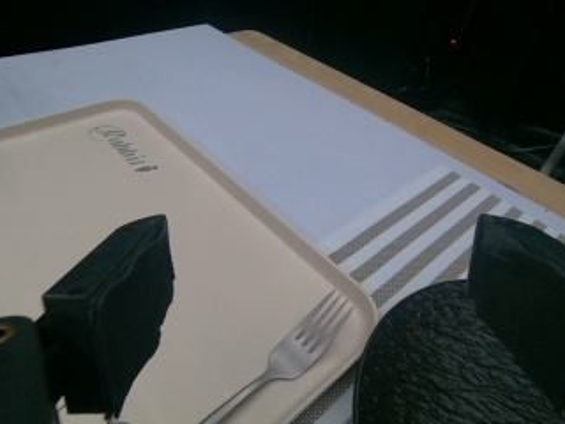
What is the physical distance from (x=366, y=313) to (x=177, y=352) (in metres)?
0.124

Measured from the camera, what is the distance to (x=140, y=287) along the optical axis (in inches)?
2.97

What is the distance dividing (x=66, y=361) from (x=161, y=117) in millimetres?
378

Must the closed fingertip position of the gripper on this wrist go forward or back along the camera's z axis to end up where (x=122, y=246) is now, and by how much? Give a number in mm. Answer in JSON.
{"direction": "back", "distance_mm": 35}

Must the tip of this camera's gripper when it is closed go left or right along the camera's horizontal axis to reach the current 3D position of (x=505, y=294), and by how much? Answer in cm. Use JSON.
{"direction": "right", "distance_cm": 3.8}

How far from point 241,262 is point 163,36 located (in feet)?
1.596

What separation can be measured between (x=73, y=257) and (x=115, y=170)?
104 millimetres

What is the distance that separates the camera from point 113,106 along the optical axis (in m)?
0.429

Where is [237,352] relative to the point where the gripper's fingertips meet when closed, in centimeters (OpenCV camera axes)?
(-3.7, 8.0, 12.5)

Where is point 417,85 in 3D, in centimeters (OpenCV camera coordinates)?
(62.1, -58.0, 175.4)

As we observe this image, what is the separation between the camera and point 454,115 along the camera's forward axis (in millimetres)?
1701

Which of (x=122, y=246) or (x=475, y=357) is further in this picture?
(x=475, y=357)

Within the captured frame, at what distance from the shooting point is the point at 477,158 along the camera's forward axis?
1.456 ft

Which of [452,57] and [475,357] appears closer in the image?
[475,357]

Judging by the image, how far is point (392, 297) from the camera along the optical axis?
0.279 meters

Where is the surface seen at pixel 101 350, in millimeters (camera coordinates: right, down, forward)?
(-30, 23, 63)

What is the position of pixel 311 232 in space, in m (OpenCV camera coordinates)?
(0.024, 0.017, 0.322)

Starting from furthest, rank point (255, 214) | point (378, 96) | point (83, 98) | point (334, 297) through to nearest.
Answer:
point (378, 96)
point (83, 98)
point (255, 214)
point (334, 297)

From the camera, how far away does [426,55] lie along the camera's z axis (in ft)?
5.583

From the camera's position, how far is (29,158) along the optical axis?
14.17 inches

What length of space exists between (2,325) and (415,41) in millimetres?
1827

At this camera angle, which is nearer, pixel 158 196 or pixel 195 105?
pixel 158 196

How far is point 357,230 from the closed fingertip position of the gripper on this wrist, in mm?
222

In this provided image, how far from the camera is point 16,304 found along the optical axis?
9.76 inches

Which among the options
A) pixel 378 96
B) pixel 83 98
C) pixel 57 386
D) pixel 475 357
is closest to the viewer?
pixel 57 386

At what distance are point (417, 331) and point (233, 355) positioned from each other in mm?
115

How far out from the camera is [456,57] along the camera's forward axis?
66.87 inches
